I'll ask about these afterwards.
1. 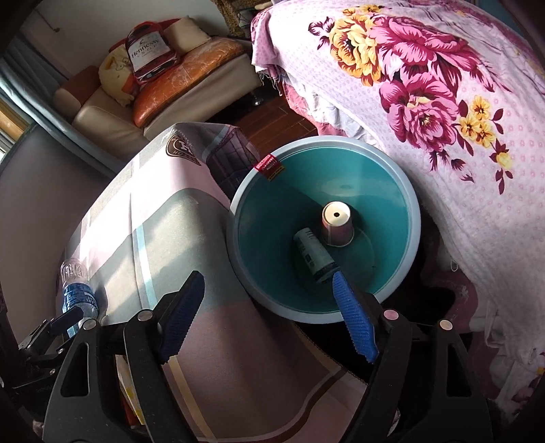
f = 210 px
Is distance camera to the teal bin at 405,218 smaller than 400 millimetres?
Yes
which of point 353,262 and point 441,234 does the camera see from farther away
Point 353,262
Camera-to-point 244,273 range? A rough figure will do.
233 millimetres
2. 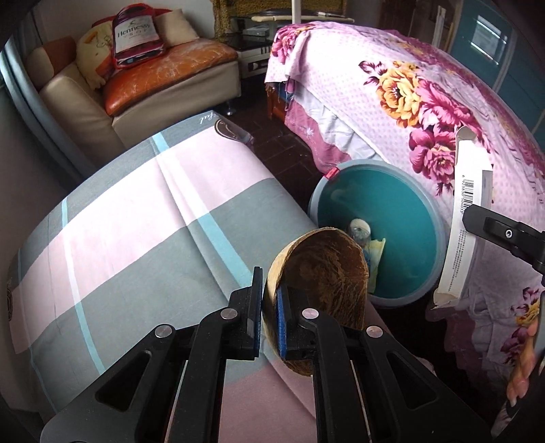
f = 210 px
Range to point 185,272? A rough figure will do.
187 millimetres
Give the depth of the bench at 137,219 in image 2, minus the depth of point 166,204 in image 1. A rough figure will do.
-39 millimetres
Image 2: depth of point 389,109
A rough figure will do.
313 millimetres
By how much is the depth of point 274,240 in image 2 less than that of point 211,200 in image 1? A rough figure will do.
76 millimetres
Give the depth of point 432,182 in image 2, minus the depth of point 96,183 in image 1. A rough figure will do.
-534 millimetres
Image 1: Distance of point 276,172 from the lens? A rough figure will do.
303 millimetres
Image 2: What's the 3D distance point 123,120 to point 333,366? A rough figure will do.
980 millimetres
